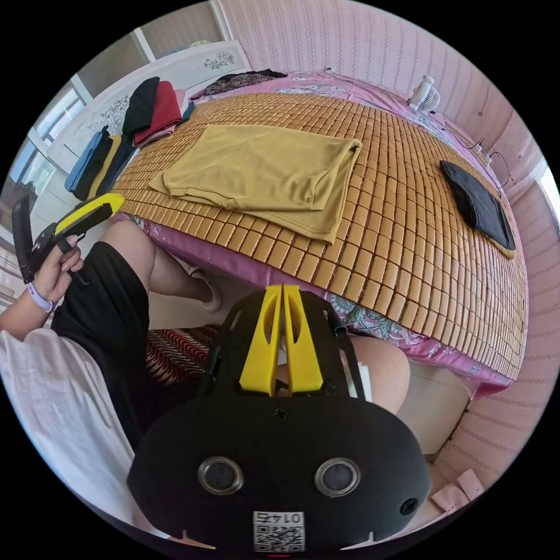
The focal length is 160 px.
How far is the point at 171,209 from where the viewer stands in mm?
310

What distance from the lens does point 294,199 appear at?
0.904 feet

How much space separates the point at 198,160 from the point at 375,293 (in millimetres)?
541

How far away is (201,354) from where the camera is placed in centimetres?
38.2

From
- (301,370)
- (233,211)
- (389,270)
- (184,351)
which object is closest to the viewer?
(301,370)

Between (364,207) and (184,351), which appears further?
(184,351)

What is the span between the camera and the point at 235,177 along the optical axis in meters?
0.309

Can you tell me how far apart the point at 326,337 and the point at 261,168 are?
37.2cm

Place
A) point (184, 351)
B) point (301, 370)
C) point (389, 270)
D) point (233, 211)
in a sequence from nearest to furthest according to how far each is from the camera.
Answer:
point (301, 370), point (389, 270), point (233, 211), point (184, 351)

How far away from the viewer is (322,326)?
0.272 feet

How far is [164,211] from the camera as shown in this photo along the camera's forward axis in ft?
1.018

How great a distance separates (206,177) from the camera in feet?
1.053

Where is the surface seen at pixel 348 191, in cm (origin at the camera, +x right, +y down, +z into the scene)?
(13.0, -18.2, 27.2)

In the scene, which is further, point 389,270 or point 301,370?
point 389,270

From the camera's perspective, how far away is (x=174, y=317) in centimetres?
86.0

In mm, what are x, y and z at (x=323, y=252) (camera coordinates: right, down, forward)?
(66, -50, 248)

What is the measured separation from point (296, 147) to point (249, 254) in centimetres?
31.0

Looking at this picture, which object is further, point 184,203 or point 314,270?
point 184,203

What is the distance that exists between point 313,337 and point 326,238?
202mm

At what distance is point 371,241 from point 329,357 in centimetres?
24.2

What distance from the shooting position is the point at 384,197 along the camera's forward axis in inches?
10.46

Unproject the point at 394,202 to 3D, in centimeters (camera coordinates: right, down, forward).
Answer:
(22.8, -16.8, 26.0)

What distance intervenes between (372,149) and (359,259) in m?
0.348
